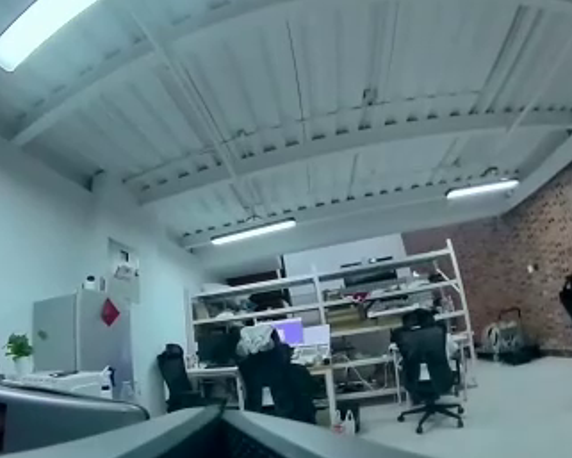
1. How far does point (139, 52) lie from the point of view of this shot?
4.4ft
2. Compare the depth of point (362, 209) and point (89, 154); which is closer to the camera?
point (89, 154)
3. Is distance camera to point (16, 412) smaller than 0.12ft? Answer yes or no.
no
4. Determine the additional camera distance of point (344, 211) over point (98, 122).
7.4ft
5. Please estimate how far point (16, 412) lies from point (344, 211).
13.7ft
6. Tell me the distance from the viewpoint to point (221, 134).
7.9ft
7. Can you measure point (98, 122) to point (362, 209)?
11.4ft
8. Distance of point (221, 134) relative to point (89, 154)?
4.1ft
